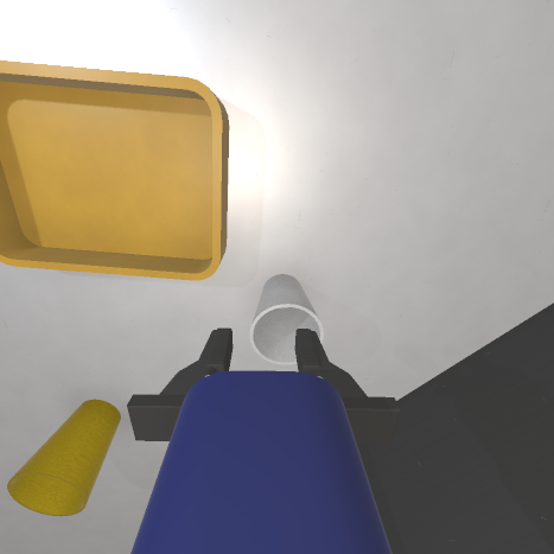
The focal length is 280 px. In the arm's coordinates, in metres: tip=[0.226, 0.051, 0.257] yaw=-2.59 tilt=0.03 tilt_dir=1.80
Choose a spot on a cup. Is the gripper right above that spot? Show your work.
Cup: at (282, 320)
Going straight down, the gripper lands at: (266, 243)
Gap right in the picture ≈ 0.019 m
Gap up in the picture ≈ -0.081 m
Picture right, in the arm's axes = (cos(yaw), sin(yaw)) = (cos(-2.59), sin(-2.59)) = (-0.852, -0.524)
Picture up, in the arm's axes = (-sin(yaw), cos(yaw)) = (0.524, -0.852)
Move = gap right · picture right + gap up · picture up = 0.019 · (-0.852, -0.524) + (-0.081) · (0.524, -0.852) = (-0.059, 0.059) m
Target = tip + move = (0.226, 0.051) + (-0.059, 0.059) = (0.167, 0.110) m
Length of the move = √((-0.059)² + 0.059²) = 0.083 m
Lined up (within 0.02 m)? 0.083 ≥ 0.02, so no
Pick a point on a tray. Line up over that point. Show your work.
Tray: at (87, 165)
Going straight down, the gripper lands at: (266, 243)
Gap right in the picture ≈ -0.171 m
Gap up in the picture ≈ 0.075 m
Picture right, in the arm's axes = (cos(yaw), sin(yaw)) = (cos(-2.59), sin(-2.59)) = (-0.852, -0.524)
Picture up, in the arm's axes = (-sin(yaw), cos(yaw)) = (0.524, -0.852)
Move = gap right · picture right + gap up · picture up = -0.171 · (-0.852, -0.524) + 0.075 · (0.524, -0.852) = (0.185, 0.026) m
Target = tip + move = (0.226, 0.051) + (0.185, 0.026) = (0.411, 0.077) m
Length of the move = √(0.185² + 0.026²) = 0.187 m
Lined up before moving (within 0.02 m)? 0.187 ≥ 0.02, so no
